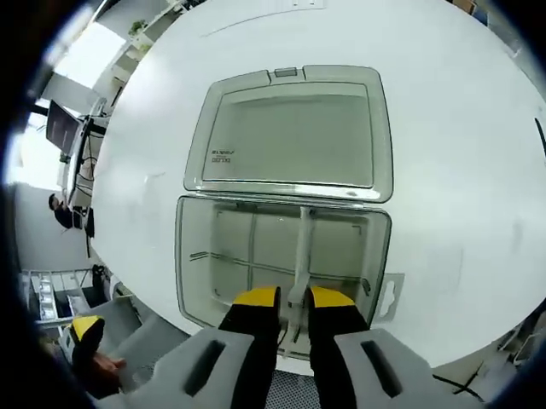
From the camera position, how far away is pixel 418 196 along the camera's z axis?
130mm

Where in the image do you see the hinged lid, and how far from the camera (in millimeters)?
[294, 136], 133 millimeters

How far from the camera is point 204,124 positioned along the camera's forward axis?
0.147 meters

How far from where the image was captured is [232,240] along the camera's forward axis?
16.9cm

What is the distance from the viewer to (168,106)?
0.223m

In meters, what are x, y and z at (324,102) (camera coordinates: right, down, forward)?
(0.031, -0.087, 0.130)

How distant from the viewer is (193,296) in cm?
14.3

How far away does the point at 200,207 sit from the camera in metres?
0.154

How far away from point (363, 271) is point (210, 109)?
0.684 ft

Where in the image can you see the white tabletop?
(451, 162)

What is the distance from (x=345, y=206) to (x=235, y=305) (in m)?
0.087

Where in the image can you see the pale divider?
(303,243)

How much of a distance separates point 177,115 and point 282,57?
17.7 centimetres

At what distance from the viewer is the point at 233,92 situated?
14.7 centimetres

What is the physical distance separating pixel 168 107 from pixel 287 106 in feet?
0.776

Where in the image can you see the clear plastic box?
[192, 256]

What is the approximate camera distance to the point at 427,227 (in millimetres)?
125

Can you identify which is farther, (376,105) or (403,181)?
(403,181)

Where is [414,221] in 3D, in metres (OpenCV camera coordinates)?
(0.112, 0.013, 0.129)

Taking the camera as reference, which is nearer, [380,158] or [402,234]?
[380,158]

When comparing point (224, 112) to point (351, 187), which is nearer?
point (351, 187)
